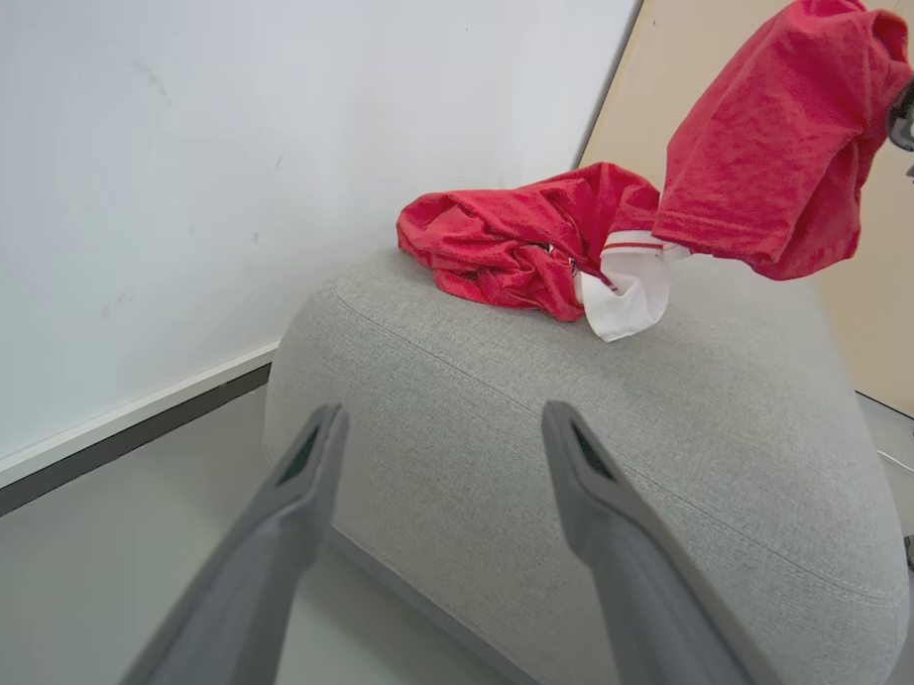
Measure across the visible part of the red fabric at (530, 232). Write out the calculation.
Real size ~ 11.3 cm
Edge pixels: (523, 188), (545, 311)
Size in the image = sqrt((545 - 523)**2 + (311 - 188)**2) = 125 px
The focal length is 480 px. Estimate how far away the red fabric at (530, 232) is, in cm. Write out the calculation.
Distance = focal length * real size / size in the image = 480 * 11.3 / 125 = 43.4 cm
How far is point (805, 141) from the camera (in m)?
0.302
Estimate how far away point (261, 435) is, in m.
0.708
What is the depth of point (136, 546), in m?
0.528
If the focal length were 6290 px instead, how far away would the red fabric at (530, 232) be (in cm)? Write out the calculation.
Distance = focal length * real size / size in the image = 6290 * 11.3 / 125 = 568.6 cm
